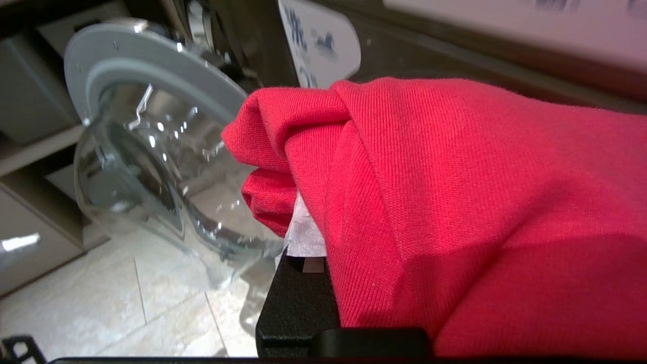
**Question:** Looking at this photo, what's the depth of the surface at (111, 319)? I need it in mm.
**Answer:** The camera is 1157 mm from the surface at (111, 319).

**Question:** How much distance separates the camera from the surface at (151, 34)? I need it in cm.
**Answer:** About 34.9 cm.

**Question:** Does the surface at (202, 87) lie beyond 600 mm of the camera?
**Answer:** no

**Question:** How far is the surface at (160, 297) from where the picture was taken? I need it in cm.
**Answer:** Depth: 117.3 cm.

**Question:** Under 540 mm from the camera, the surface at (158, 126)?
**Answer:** yes

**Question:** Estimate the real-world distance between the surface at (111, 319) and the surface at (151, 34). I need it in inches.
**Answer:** Approximately 46.8 in.

